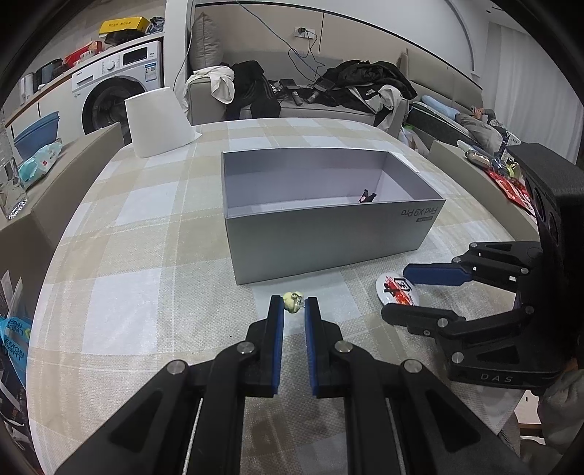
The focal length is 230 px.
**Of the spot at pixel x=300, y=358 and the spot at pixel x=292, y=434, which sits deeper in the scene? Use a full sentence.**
Of the pair the spot at pixel x=300, y=358 and the spot at pixel x=292, y=434, the one farther out is the spot at pixel x=300, y=358.

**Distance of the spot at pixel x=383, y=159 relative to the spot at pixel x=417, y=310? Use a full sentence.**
Measured in 3D, the distance from the spot at pixel x=417, y=310 to the spot at pixel x=383, y=159 is 17.6 cm.

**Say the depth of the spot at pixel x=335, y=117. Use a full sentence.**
The distance from the camera to the spot at pixel x=335, y=117 is 111.4 cm.

